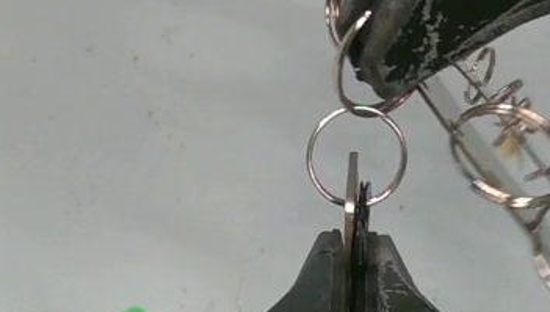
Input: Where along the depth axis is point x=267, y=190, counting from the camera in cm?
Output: 49 centimetres.
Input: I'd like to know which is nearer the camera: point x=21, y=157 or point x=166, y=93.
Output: Point x=166, y=93.
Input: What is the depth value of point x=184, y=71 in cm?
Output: 53 centimetres.
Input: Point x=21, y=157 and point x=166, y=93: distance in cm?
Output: 17 centimetres.
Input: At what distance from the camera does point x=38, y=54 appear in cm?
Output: 61 centimetres.
